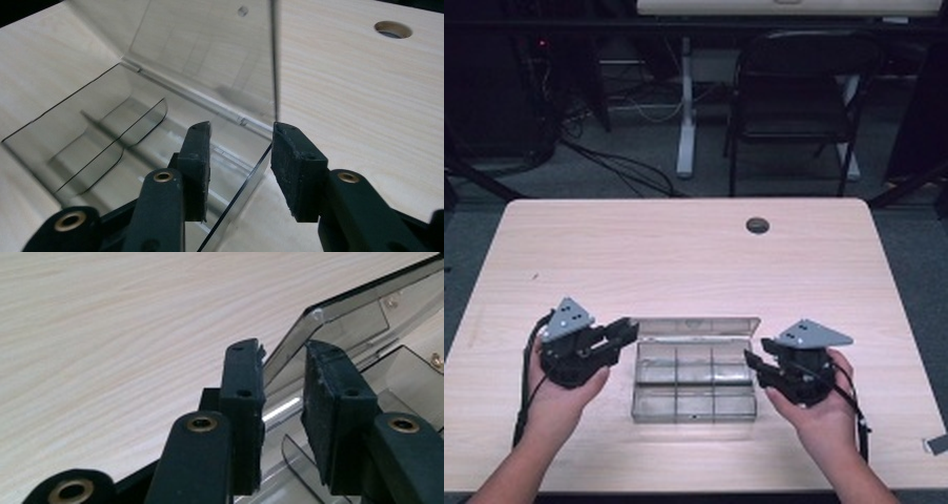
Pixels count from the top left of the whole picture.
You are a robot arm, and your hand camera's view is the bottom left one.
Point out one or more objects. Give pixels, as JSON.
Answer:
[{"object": "lid", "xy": [396, 304]}]

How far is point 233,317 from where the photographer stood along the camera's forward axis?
33.9cm

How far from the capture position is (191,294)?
0.358 metres

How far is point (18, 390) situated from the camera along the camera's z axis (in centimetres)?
26.5

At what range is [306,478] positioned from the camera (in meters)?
0.231

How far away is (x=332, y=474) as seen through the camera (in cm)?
8.5

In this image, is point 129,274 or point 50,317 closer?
point 50,317

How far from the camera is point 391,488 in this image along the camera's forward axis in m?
0.064

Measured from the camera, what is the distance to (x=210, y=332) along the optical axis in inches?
12.71

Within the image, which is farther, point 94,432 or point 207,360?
point 207,360

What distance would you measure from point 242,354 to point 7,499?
0.183 m

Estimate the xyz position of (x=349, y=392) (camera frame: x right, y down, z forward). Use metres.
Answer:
(0.030, 0.003, 0.082)

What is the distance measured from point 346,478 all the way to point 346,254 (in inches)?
16.75

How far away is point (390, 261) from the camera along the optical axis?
0.442m

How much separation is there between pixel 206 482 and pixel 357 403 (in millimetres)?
39

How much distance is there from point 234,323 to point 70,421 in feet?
0.524

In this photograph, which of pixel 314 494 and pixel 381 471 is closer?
pixel 381 471

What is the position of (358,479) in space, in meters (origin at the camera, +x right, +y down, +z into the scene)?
(0.033, 0.025, 0.084)
